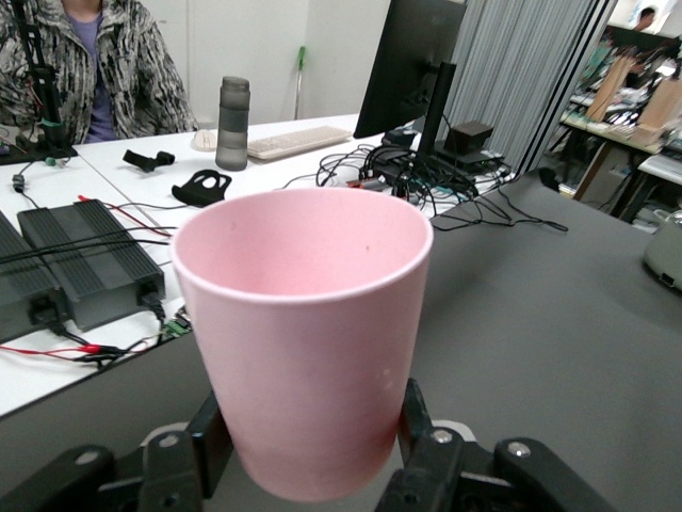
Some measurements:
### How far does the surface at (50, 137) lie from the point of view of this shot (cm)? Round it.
90

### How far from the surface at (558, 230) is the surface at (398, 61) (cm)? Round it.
62

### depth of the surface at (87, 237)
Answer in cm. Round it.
61

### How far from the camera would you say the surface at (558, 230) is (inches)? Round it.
44

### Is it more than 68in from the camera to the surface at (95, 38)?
No.

